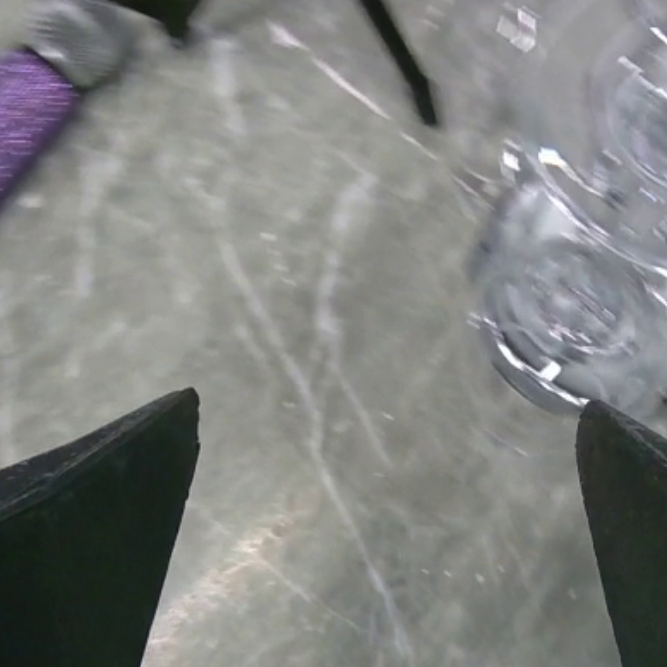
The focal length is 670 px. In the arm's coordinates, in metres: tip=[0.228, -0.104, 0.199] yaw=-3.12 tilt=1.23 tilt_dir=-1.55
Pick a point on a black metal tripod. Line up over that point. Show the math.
Black metal tripod: pixel (172, 4)
Where the gripper would land: (398, 502)
Gap right in the picture ≈ -0.132 m
Gap up in the picture ≈ 0.263 m
Picture right, in the arm's axes = (cos(yaw), sin(yaw)) = (cos(-3.12), sin(-3.12)) = (-1.000, -0.022)
Picture up, in the arm's axes = (-sin(yaw), cos(yaw)) = (0.022, -1.000)
Move = gap right * picture right + gap up * picture up = -0.132 * (-1.000, -0.022) + 0.263 * (0.022, -1.000) = (0.138, -0.260) m
Target = tip + move = (0.228, -0.104) + (0.138, -0.260) = (0.366, -0.364) m
Length of the move = sqrt(0.138^2 + (-0.260)^2) = 0.294 m
Already lined up (within 0.02 m)? 0.294 >= 0.02, so no
